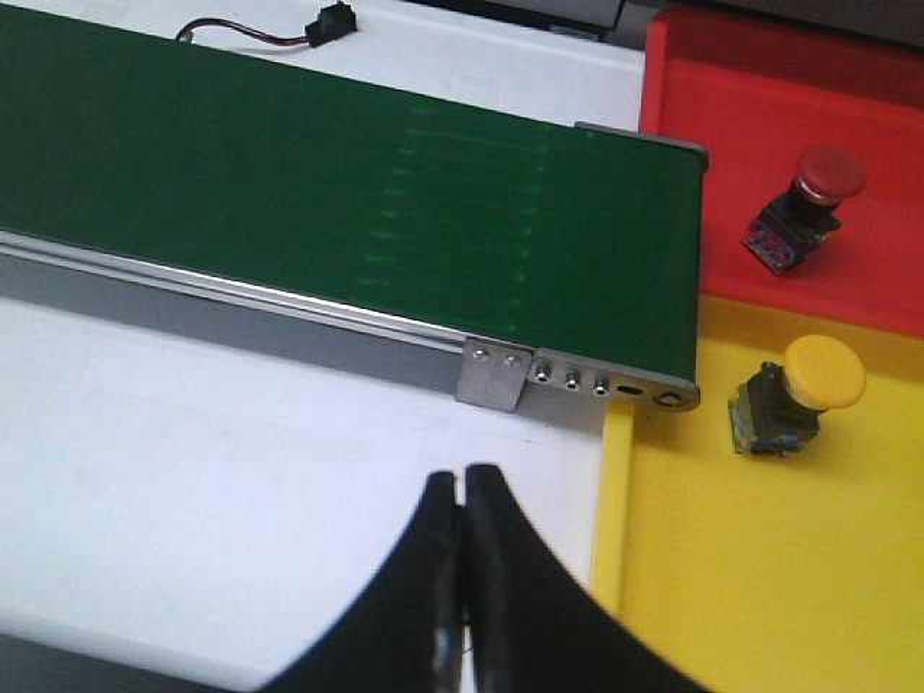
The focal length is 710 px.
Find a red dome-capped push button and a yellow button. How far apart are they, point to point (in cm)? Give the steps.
Red dome-capped push button: at (832, 172), depth ≈ 39.3 cm
Yellow button: at (826, 376), depth ≈ 33.2 cm
Offset across the image ≈ 11.3 cm
Depth offset = 39.3 - 33.2 = 6.1 cm
Straight-line distance = √(offset across the image² + depth offset²) = √(11.3² + 6.1²) = 12.8 cm
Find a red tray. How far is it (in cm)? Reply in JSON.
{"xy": [758, 90], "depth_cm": 54.1}
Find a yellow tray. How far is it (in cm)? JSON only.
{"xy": [768, 573], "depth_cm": 35.8}
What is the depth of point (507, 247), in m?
0.36
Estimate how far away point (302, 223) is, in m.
0.36
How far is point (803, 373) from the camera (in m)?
0.33
